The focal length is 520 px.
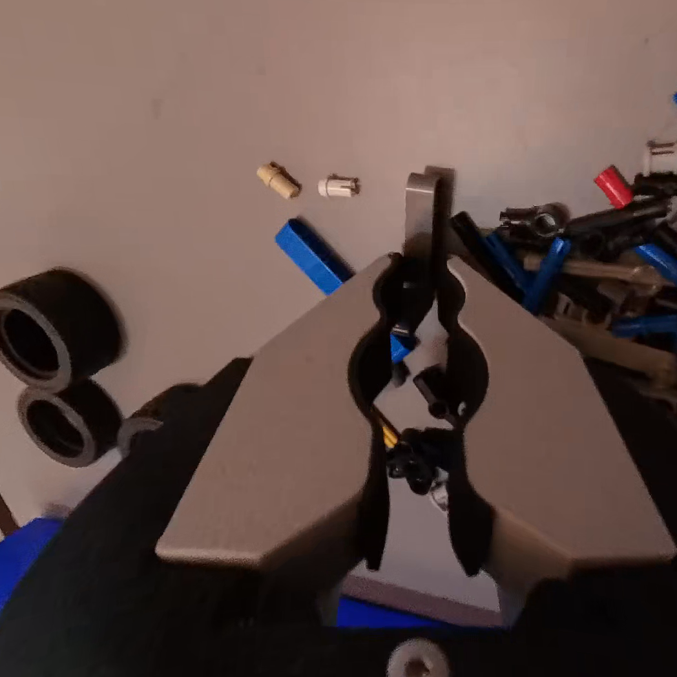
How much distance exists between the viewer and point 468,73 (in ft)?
0.405

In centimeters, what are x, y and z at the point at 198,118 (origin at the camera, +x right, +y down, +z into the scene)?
(-4.0, -6.8, 16.4)

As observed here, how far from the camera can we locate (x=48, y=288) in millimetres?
211

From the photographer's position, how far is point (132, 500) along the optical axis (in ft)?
0.254

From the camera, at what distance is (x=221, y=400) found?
92 mm

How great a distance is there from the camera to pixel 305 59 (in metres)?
0.141

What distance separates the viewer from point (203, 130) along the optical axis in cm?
16.6

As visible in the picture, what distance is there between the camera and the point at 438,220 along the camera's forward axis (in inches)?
5.57

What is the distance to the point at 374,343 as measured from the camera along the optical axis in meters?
0.102

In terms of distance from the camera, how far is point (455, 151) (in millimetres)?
133

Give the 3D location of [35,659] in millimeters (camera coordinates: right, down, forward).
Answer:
(-30, 33, 62)
